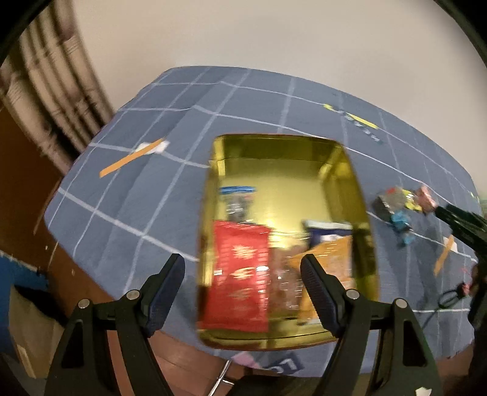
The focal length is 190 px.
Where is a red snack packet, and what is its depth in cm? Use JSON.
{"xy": [237, 300], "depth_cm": 15.1}
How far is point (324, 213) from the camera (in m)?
0.227
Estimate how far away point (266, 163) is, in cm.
26.1
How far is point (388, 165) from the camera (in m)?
0.270
